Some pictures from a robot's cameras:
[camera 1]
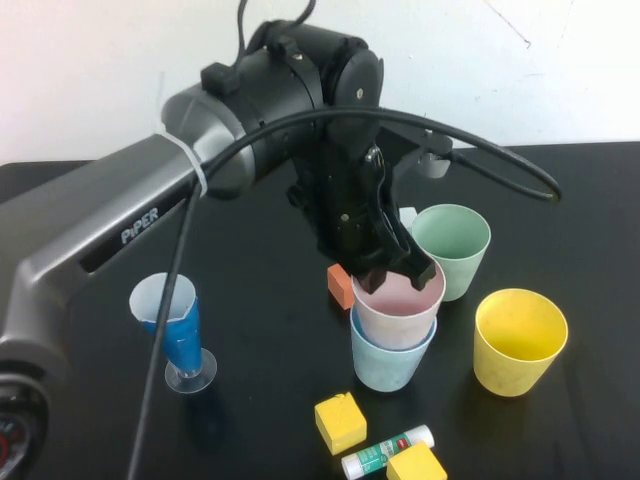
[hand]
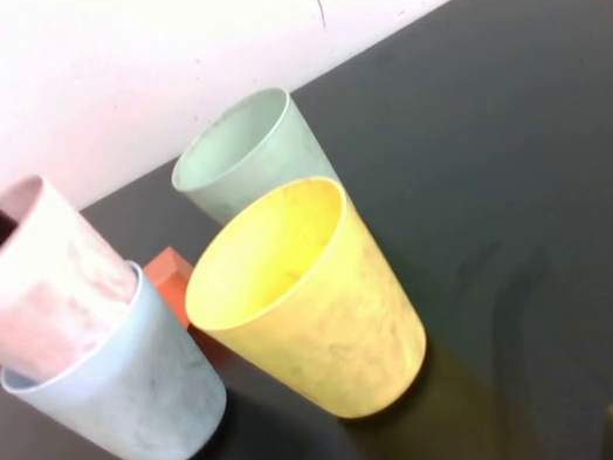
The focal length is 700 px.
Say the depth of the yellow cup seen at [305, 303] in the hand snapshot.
25.1 centimetres.
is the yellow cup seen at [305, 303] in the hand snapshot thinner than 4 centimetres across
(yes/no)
No.
